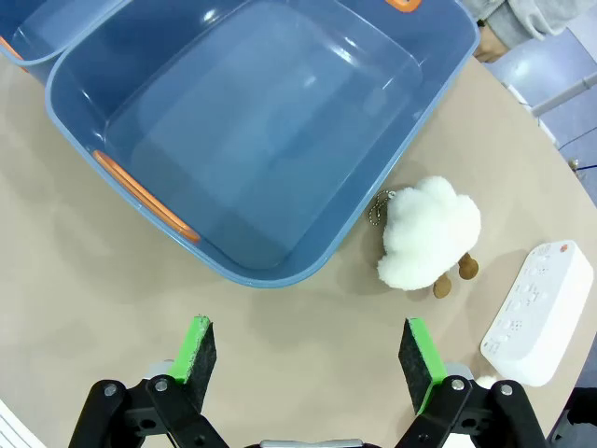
Work out which of the spot at pixel column 337, row 424 and the spot at pixel column 449, row 177 is closer to the camera.
=> The spot at pixel column 337, row 424
Can you tell how far the spot at pixel column 337, row 272 is from the camera?
=> 27 centimetres
How far back from the lens is the spot at pixel column 423, row 77?
=> 29 centimetres
Please compute the straight-line distance between the spot at pixel column 307, row 12 and the spot at pixel column 337, row 424.
=> 38 centimetres
From where the camera stands, is the spot at pixel column 544, row 91 or the spot at pixel column 307, row 12 closer?
=> The spot at pixel column 307, row 12
